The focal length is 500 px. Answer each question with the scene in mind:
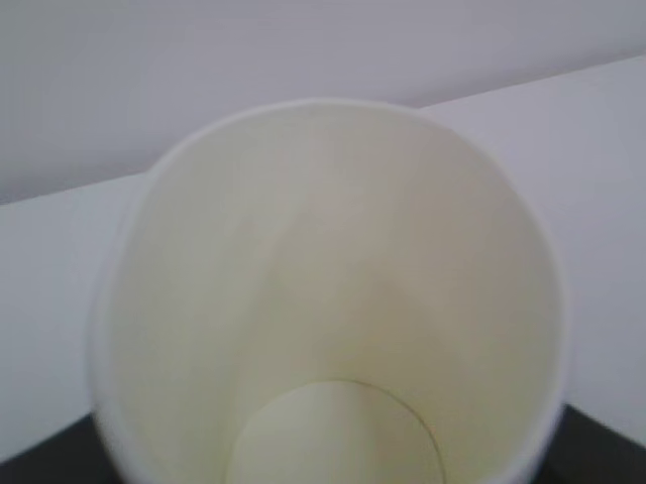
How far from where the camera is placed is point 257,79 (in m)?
0.314

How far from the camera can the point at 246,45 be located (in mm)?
297

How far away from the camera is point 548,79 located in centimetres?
38.9

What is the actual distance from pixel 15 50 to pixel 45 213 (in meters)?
0.082

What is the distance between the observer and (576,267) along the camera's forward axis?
0.217 m

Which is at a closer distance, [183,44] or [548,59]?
[183,44]

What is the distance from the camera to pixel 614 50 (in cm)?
43.8

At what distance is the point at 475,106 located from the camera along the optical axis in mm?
353

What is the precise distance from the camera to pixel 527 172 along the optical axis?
280 millimetres

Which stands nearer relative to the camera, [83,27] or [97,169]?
[83,27]

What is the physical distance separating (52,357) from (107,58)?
0.164 meters

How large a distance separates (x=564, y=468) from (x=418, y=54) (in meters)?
0.330

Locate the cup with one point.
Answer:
(333,303)

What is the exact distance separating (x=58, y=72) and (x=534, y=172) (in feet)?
0.865

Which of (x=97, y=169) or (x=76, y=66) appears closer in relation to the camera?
(x=76, y=66)

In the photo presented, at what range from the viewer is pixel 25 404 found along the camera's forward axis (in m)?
0.169

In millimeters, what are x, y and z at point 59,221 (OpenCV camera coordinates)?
(-132, -2, 250)

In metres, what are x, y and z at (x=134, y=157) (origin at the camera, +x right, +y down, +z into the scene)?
(-0.118, -0.043, 0.313)
